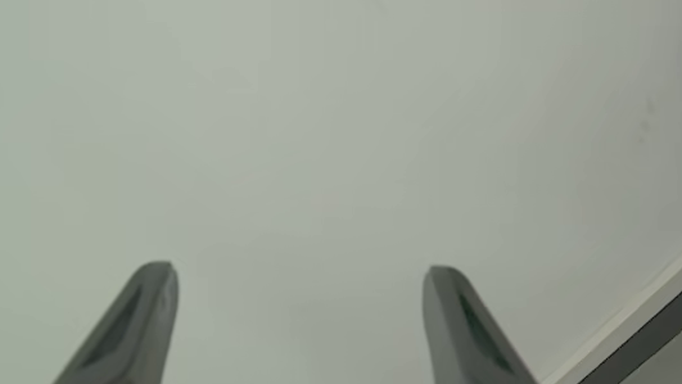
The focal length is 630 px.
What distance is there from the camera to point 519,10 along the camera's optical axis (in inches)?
21.89

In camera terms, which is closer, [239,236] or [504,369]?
[504,369]

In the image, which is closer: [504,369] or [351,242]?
[504,369]

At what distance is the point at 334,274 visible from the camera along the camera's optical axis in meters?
0.681

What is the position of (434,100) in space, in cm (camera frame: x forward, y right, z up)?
(59.3, 8.4, 8.4)

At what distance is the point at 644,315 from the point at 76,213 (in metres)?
0.625

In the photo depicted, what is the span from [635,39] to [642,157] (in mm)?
116

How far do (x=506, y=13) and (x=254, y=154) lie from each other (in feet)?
0.864

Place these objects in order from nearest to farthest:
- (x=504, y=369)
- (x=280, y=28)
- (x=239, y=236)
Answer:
(x=504, y=369) → (x=280, y=28) → (x=239, y=236)

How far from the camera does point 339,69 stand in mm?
581

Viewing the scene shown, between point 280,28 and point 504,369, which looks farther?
point 280,28

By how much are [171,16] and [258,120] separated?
0.396 ft

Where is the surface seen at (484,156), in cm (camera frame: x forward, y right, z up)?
(61.7, 13.7, 3.4)

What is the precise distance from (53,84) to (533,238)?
0.504 metres

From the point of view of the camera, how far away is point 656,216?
64.3cm

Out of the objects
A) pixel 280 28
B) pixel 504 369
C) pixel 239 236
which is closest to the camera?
pixel 504 369

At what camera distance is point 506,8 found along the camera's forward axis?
1.825 ft

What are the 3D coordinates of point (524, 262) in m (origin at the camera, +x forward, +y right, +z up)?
(0.671, 0.193, -0.076)

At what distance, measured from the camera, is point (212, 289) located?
0.694 meters

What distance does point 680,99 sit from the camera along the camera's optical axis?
59.0cm

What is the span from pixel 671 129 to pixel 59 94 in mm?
581

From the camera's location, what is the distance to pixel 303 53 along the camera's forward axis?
57.5 cm

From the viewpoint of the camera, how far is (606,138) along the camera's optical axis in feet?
1.993
